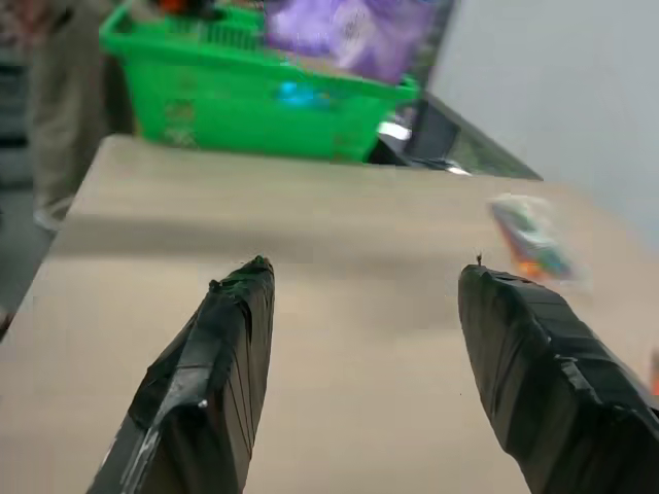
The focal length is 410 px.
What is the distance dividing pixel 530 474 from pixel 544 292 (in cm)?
3.1

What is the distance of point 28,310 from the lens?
29.4 cm

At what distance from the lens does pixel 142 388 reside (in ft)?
0.21

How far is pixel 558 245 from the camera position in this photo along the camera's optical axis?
52.7 centimetres

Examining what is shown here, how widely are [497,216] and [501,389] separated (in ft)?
1.73

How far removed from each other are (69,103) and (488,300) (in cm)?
116.1

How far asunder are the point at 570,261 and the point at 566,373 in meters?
0.52

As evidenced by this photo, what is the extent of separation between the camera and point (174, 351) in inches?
2.59

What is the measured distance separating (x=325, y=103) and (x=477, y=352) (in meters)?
0.48

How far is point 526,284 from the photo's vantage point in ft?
0.26

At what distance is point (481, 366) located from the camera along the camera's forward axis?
0.09 meters

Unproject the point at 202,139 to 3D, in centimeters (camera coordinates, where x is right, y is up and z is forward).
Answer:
(-16.0, 14.1, 53.1)

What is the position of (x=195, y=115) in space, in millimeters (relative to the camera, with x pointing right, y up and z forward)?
(-163, 165, 510)

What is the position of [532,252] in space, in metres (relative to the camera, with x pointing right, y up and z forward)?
(0.256, -0.007, 0.498)

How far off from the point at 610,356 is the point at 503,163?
917 millimetres

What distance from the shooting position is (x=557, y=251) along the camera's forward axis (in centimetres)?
51.4

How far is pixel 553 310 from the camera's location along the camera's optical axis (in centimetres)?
7.1

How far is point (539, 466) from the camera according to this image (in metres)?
0.07
